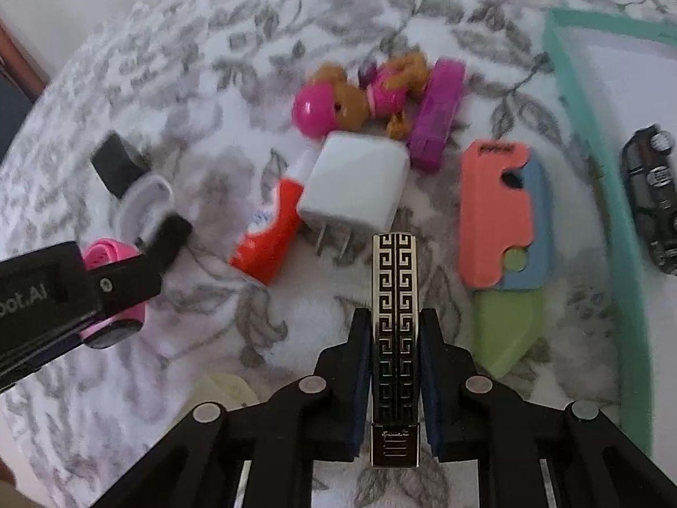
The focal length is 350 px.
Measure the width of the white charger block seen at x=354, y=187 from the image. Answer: Approximately 4.2 centimeters
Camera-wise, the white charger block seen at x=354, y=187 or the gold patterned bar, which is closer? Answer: The gold patterned bar
